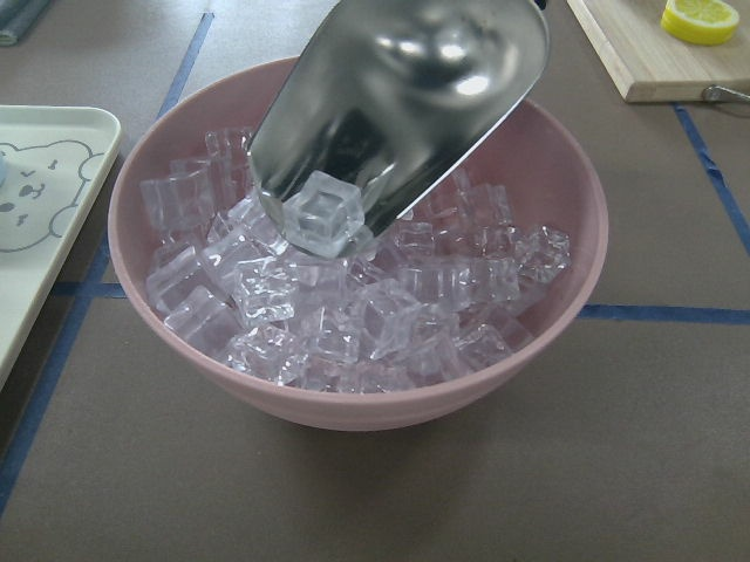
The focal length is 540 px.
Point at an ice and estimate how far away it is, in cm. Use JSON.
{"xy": [321, 227], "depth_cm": 22.2}
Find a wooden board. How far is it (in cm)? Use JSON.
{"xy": [652, 67], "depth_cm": 43.4}
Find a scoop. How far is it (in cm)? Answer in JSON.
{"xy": [355, 117], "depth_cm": 22.7}
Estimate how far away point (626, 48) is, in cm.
44.9
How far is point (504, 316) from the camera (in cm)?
22.7
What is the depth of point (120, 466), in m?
0.25
